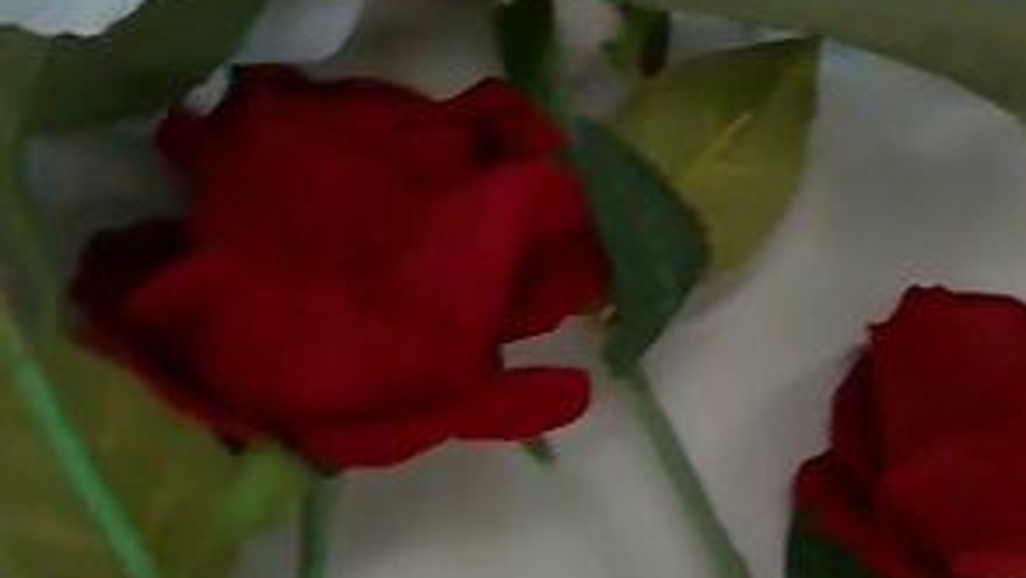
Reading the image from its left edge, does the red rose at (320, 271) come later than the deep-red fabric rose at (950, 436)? no
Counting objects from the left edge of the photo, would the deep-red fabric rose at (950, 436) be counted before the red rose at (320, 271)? no
